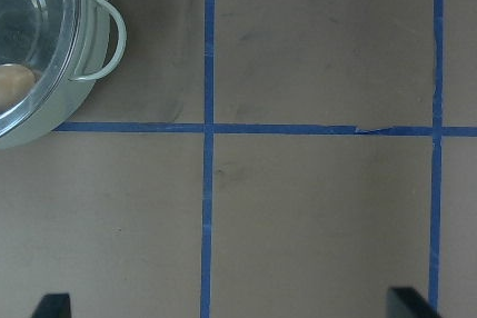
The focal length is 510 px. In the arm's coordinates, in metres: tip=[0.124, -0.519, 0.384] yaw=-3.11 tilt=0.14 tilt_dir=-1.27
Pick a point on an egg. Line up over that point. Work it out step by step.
Egg: at (7, 83)
Where the gripper would land: (213, 182)
Offset right in the picture ≈ -0.186 m
Offset up in the picture ≈ 0.100 m
Picture right, in the arm's axes = (cos(yaw), sin(yaw)) = (cos(-3.11), sin(-3.11)) = (-1.000, -0.032)
Picture up, in the arm's axes = (-sin(yaw), cos(yaw)) = (0.032, -1.000)
Move = offset right × picture right + offset up × picture up = -0.186 × (-1.000, -0.032) + 0.100 × (0.032, -1.000) = (0.189, -0.094) m
New position = tip + move = (0.124, -0.519) + (0.189, -0.094) = (0.313, -0.613) m
Distance to move = √(0.189² + (-0.094)²) = 0.211 m
Lined up already (within 0.02 m)? 0.211 ≥ 0.02, so no
